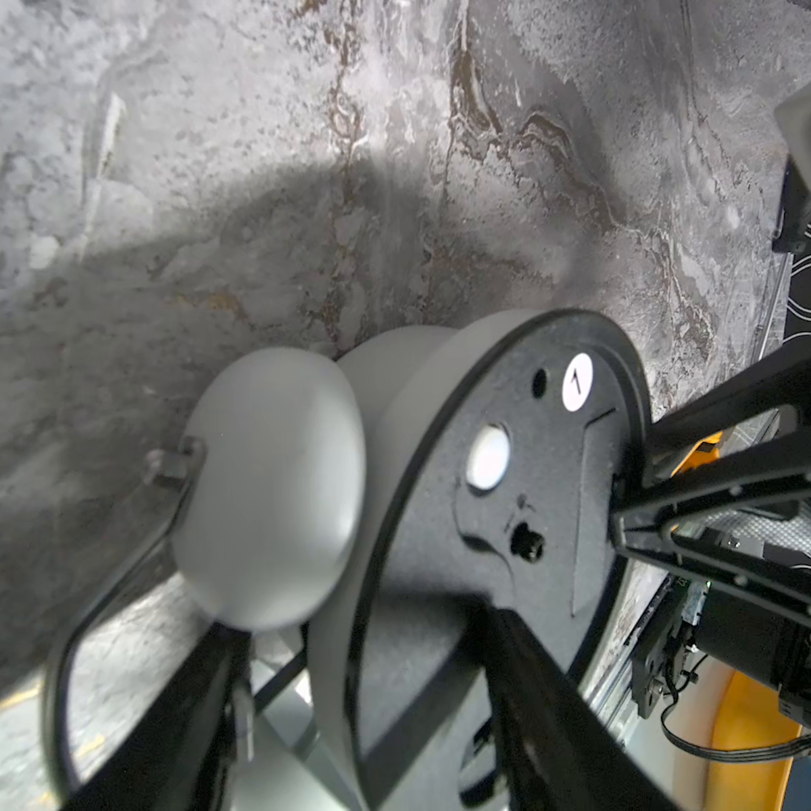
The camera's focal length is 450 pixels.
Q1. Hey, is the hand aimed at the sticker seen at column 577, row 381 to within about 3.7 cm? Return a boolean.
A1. false

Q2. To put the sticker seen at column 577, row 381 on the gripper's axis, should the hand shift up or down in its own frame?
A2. up

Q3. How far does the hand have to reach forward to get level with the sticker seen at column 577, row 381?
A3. around 3.0 cm

